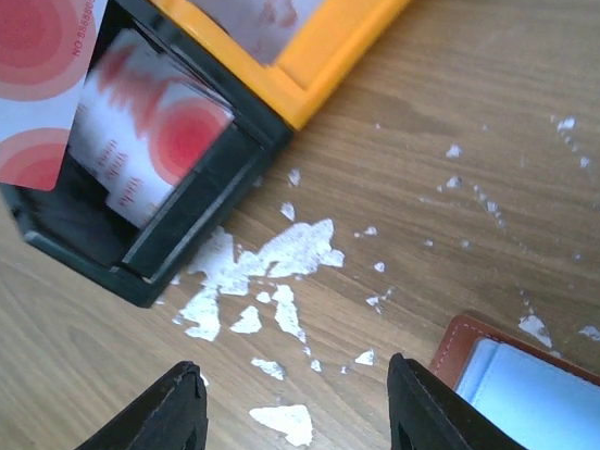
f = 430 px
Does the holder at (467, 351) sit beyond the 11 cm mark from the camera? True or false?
true

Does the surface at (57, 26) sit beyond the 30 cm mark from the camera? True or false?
false

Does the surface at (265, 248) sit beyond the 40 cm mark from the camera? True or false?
false

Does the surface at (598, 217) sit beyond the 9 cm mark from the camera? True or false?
true

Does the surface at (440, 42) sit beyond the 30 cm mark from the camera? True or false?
false

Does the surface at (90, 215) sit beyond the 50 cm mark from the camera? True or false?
false

